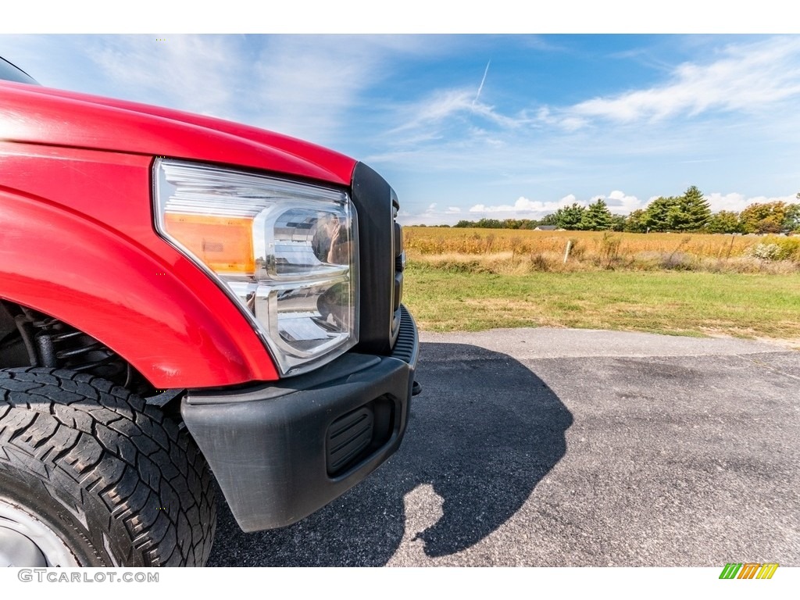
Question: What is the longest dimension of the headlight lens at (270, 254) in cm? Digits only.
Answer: 57.8

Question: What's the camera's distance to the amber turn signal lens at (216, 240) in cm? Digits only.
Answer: 90.8

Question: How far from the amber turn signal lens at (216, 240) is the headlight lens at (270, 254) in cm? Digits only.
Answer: 11.1

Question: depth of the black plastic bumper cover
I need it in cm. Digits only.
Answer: 92.4

